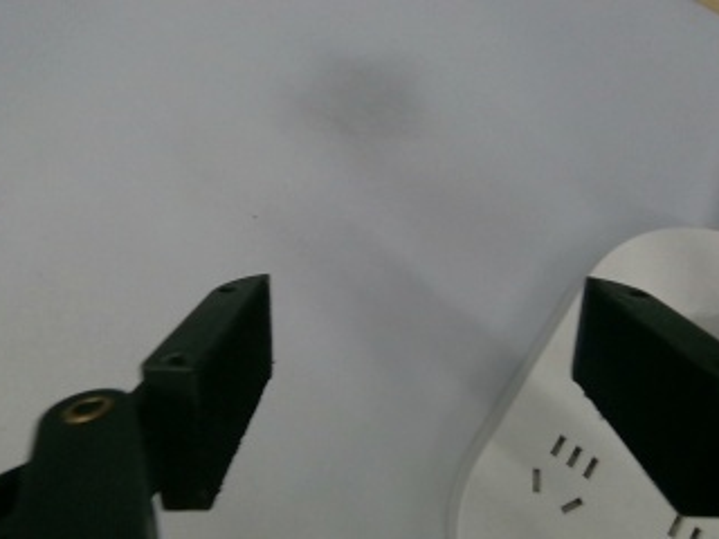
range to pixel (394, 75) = 25.7 cm
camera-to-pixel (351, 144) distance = 24.6 cm
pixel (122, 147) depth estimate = 25.6 cm
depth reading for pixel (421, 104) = 25.0 cm
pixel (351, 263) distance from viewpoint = 22.6 cm
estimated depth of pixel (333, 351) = 21.4 cm
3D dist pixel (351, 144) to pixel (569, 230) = 11.3 cm
